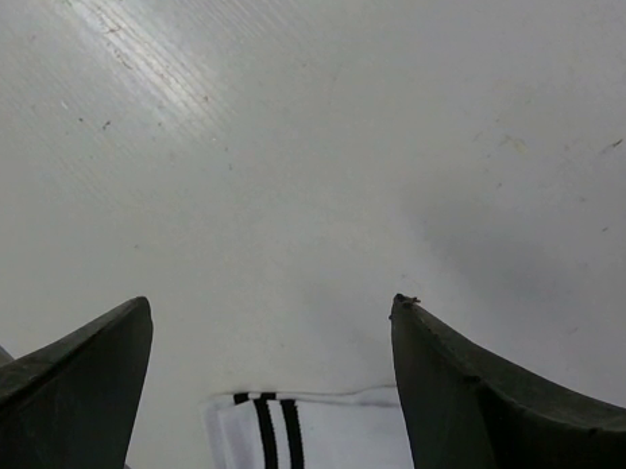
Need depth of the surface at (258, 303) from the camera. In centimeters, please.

32 cm

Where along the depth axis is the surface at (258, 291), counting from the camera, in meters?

0.32 m

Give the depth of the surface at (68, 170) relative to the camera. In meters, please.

0.31 m

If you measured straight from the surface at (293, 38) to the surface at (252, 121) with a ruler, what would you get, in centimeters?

5 cm

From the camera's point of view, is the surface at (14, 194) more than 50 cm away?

no

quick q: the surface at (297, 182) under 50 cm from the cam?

yes

